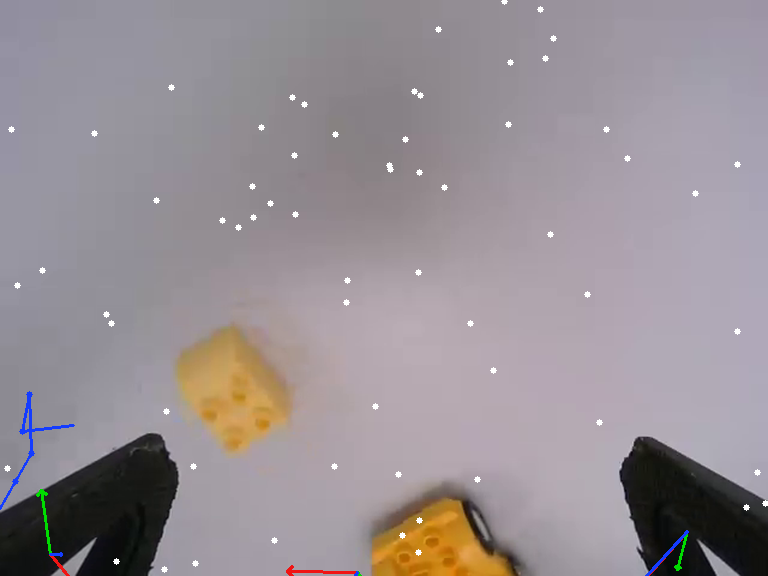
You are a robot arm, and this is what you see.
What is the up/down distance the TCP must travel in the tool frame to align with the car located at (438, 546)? Down: 0.138 m.
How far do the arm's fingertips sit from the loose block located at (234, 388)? ~0.124 m.
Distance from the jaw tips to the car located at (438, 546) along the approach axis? ~0.079 m.
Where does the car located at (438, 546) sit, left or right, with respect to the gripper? Right.
